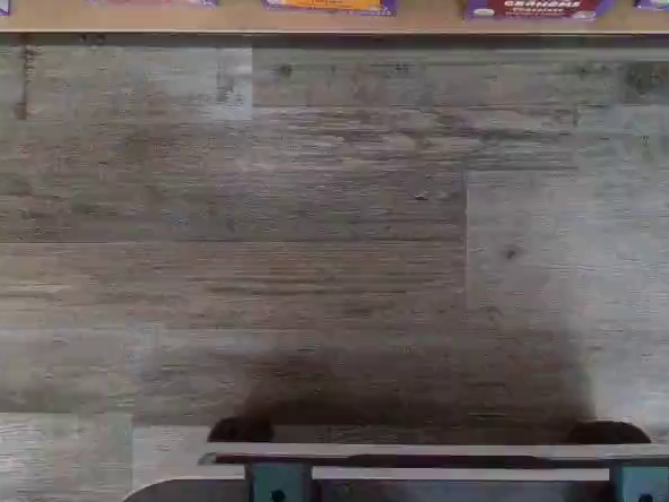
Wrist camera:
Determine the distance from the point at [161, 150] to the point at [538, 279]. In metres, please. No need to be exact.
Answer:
roughly 0.46 m
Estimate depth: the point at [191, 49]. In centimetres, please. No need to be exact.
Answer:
roughly 80 cm
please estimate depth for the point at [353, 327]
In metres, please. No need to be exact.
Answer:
roughly 0.79 m
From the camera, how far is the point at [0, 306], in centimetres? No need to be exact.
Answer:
roughly 81 cm
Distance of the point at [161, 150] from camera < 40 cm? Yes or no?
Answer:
no
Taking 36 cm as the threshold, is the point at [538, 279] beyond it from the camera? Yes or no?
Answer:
yes
